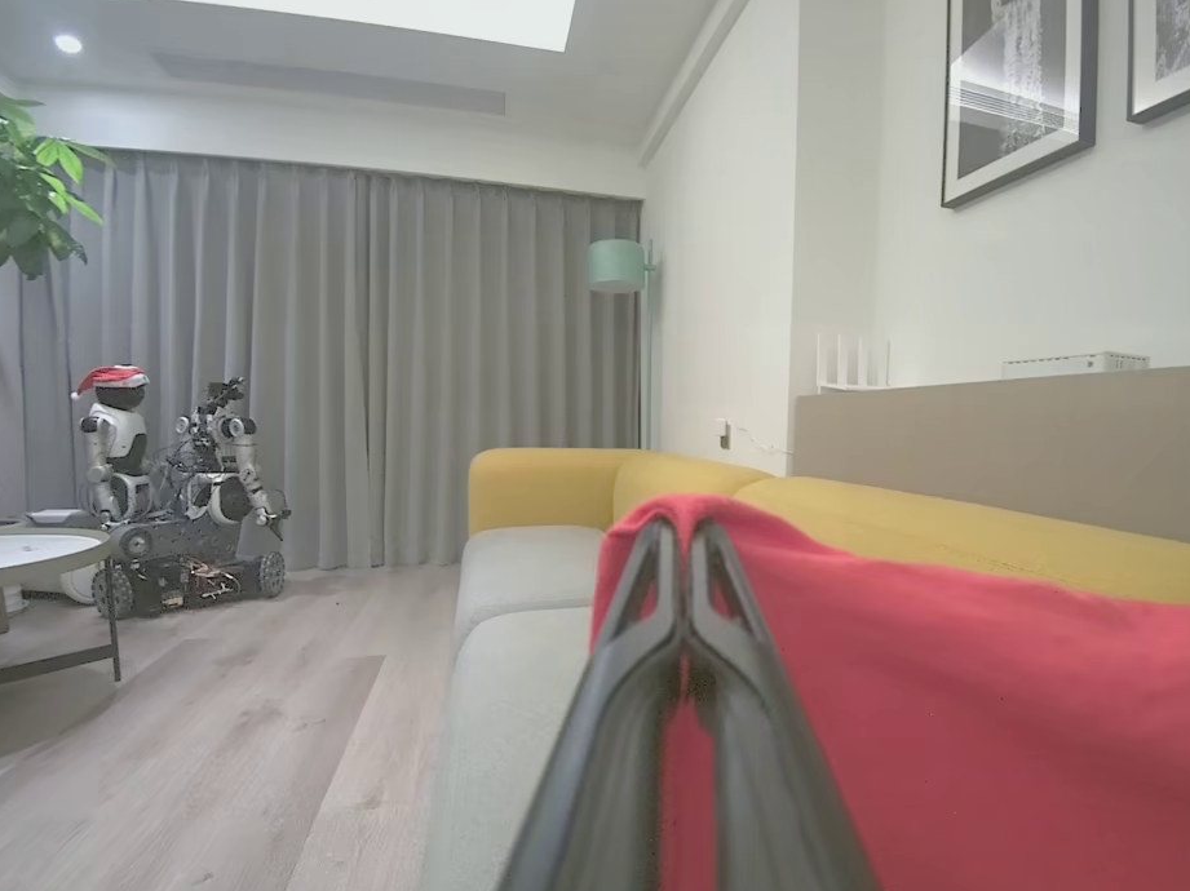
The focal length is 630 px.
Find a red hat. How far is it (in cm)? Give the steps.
Location: (116, 376)
Edge pixels: (78, 385), (142, 372)
Apparent size = √((142 - 78)² + (385 - 372)²) = 65 px
Actual size ≈ 28.2 cm
Depth = focal length · actual size / apparent size = 630 · 28.2 / 65 = 273.3 cm
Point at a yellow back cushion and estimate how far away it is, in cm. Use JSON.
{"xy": [887, 524], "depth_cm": 96.8}
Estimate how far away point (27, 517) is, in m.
2.857
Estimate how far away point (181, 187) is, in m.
3.032
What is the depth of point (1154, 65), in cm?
105.3
